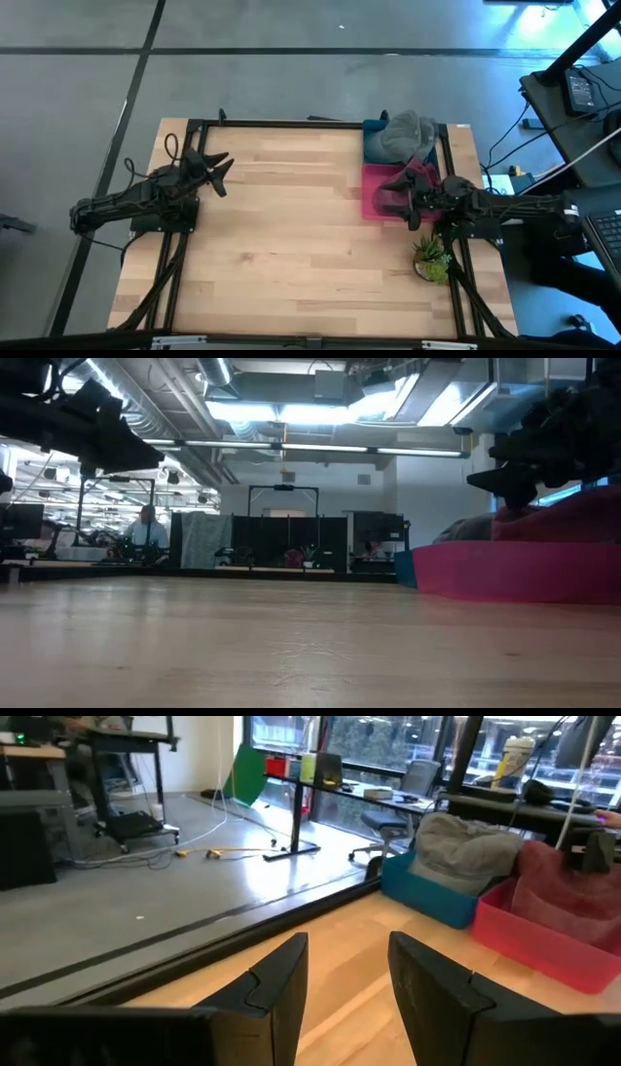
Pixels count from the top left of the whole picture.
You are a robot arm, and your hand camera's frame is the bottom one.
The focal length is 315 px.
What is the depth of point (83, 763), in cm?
262.8
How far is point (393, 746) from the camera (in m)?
3.401
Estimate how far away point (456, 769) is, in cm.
103.6
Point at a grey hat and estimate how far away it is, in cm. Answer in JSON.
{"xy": [466, 839], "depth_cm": 60.1}
